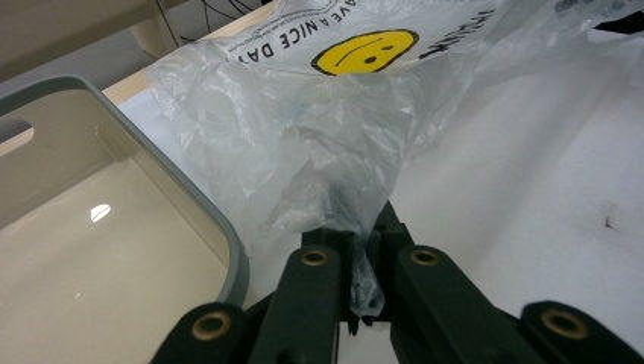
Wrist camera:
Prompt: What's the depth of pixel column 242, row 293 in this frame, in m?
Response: 0.134 meters.

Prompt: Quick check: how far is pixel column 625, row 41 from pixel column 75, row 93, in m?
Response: 0.536 meters.

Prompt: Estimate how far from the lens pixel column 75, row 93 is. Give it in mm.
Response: 266 millimeters.

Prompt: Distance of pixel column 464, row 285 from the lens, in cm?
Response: 6.4 centimeters.

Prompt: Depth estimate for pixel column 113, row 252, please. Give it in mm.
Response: 248 millimeters.

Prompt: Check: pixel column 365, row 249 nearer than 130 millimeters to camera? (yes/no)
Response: Yes.

